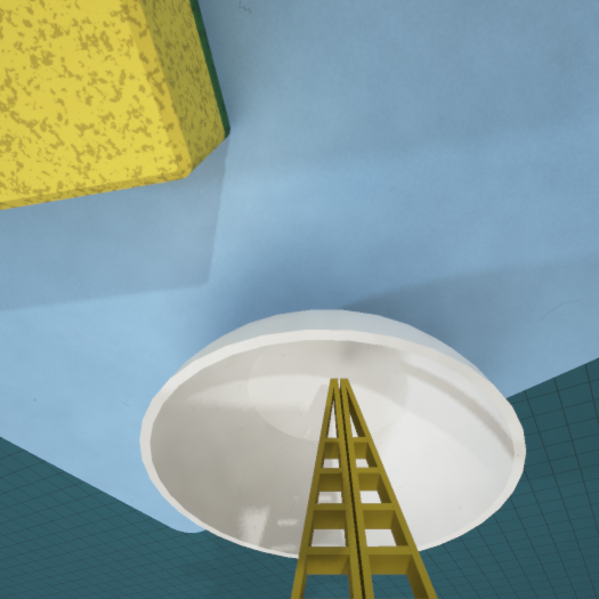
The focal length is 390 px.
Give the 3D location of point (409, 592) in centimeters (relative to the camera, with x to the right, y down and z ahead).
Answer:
(7.2, 19.4, 25.7)

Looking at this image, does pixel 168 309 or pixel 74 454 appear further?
pixel 74 454

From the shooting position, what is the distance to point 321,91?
9.5 centimetres

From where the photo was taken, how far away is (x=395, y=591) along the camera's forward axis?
258 millimetres

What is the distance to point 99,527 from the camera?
0.760ft

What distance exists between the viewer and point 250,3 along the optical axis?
0.284 ft

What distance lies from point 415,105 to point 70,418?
0.594 ft

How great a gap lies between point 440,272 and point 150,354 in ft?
0.355

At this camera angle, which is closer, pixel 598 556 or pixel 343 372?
pixel 343 372

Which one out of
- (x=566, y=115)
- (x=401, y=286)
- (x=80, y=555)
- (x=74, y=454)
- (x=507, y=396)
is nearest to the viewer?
(x=566, y=115)

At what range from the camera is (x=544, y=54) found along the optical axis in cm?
8.8

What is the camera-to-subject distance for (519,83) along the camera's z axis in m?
0.092

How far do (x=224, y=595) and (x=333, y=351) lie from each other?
0.246 metres

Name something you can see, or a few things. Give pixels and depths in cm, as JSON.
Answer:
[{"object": "bowl", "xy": [272, 420], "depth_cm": 15.9}]

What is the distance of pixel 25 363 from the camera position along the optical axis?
155 millimetres

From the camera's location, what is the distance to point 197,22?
0.085 meters

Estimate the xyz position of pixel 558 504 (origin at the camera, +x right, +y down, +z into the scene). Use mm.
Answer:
(128, 101, 191)

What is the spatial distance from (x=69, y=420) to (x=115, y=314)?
7.0 centimetres
